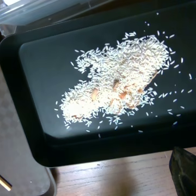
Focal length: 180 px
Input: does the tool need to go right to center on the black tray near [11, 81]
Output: nope
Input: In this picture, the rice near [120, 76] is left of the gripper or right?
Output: right
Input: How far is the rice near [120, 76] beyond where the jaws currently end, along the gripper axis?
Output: 6.3 inches
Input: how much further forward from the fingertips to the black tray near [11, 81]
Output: 5.8 inches
